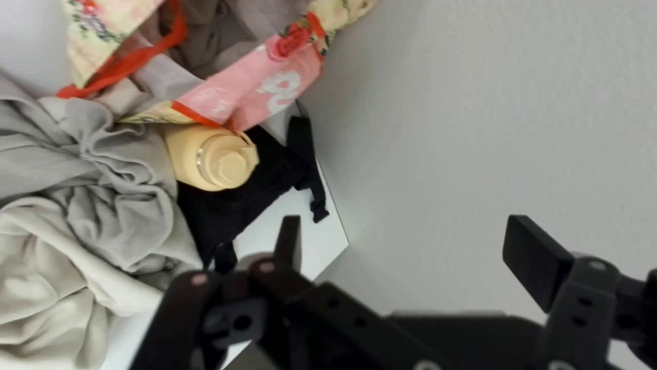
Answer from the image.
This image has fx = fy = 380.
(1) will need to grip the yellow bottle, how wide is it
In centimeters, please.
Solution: around 8.4 cm
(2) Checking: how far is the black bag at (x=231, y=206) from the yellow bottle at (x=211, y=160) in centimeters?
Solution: around 19.0 cm
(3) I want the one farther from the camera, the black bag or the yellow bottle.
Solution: the black bag
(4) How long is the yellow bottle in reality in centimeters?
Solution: around 12.2 cm
